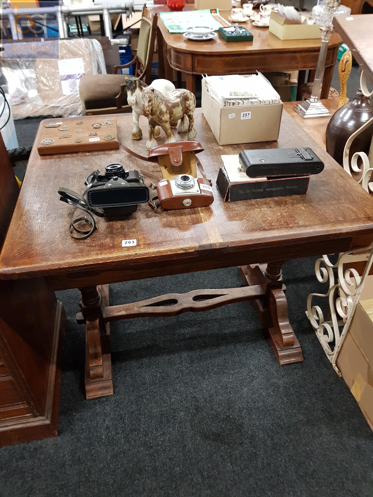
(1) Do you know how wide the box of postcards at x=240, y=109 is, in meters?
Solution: 0.23 metres
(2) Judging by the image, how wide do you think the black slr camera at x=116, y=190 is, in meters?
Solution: 0.15 metres
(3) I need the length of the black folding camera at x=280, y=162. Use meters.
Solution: 0.21 metres
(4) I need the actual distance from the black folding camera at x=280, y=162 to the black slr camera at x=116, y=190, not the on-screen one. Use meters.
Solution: 0.41 metres
